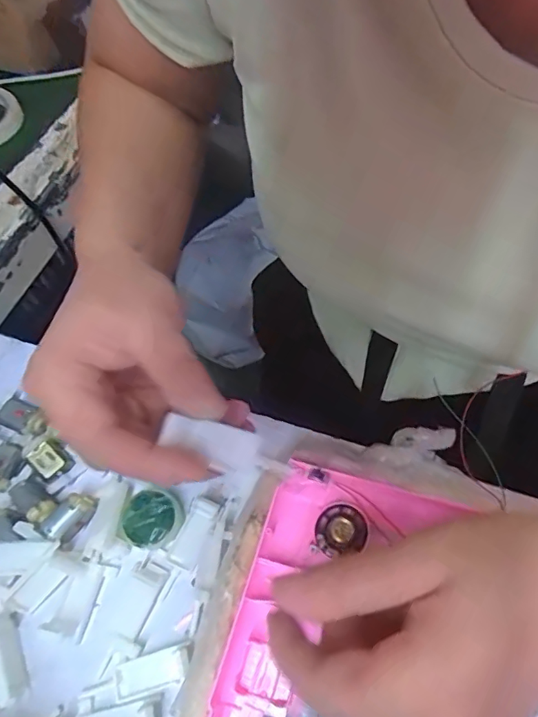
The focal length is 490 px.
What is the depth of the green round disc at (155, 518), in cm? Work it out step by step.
Edges: (120, 518), (183, 518)
Physical size ~ 3.8 cm
Size in pixels = 183 - 120 = 63 px
Depth = focal length * physical size / size in pixels = 490 * 3.8 / 63 = 29.6 cm
